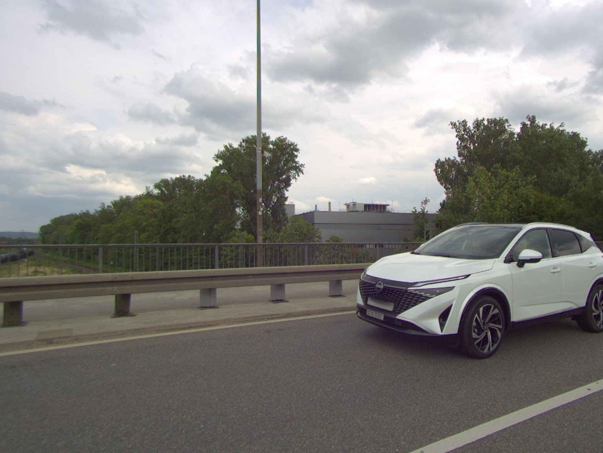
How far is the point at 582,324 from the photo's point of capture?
5.80 meters

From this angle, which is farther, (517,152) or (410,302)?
(517,152)

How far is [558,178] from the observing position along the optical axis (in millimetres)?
60831

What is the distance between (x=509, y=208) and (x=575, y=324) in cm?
4793

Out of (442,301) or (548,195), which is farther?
(548,195)

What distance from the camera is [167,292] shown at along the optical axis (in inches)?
309

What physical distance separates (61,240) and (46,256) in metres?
0.40

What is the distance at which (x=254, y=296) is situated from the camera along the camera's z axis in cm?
735

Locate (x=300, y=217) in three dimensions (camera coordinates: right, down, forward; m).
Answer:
(-0.08, -1.43, 63.84)

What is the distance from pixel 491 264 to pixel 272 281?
154 inches

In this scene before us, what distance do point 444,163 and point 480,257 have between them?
78.8 meters

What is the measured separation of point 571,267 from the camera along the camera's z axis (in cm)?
531

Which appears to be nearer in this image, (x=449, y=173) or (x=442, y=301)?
(x=442, y=301)

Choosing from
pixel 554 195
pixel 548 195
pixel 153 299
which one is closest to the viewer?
pixel 153 299

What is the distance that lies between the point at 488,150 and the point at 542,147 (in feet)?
30.6

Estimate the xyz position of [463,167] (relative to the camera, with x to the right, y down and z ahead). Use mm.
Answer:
(31727, -11179, 73787)

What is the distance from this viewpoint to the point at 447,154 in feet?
257

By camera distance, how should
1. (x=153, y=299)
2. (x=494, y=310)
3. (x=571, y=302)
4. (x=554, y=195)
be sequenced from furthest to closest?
(x=554, y=195), (x=153, y=299), (x=571, y=302), (x=494, y=310)

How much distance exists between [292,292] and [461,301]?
12.8 feet

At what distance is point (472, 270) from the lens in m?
4.63

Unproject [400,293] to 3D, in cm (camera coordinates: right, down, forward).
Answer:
(134, 87, 511)

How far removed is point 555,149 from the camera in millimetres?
68890

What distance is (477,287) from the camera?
4480 millimetres
